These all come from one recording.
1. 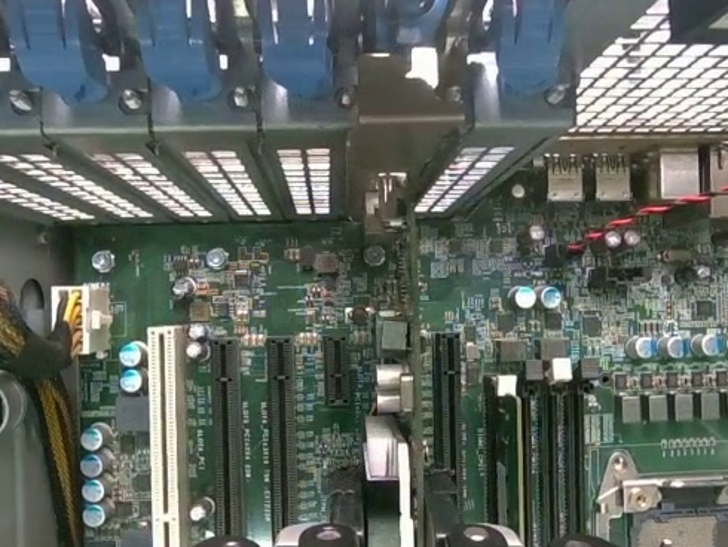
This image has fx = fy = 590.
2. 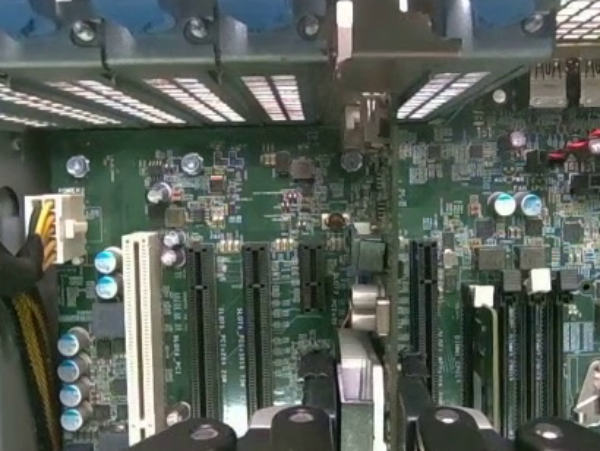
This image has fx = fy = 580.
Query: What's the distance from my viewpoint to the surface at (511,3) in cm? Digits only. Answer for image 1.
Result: 10.1
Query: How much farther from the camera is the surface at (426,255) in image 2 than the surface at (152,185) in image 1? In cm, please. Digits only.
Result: 5.0
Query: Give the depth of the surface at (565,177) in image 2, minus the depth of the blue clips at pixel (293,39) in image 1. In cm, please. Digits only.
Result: 10.8
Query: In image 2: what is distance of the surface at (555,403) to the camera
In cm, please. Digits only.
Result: 21.2
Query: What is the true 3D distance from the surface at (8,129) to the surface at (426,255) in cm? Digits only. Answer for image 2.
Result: 14.8
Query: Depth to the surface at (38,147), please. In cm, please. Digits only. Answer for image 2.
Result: 21.6
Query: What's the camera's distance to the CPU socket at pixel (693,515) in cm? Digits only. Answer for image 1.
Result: 21.8
